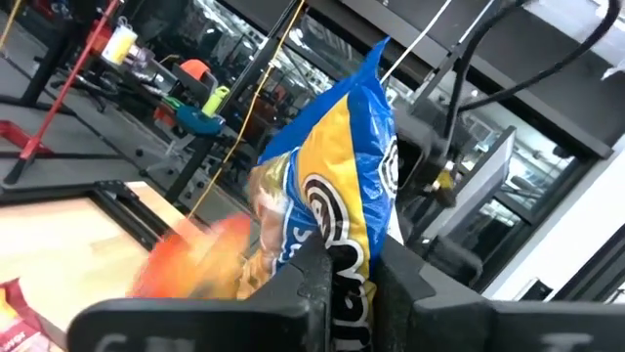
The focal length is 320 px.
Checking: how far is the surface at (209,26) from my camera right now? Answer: 3.34 m
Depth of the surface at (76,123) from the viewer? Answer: 2.68 m
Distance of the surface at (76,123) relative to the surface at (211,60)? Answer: 1.42 m
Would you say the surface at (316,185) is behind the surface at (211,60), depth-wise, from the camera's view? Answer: nope
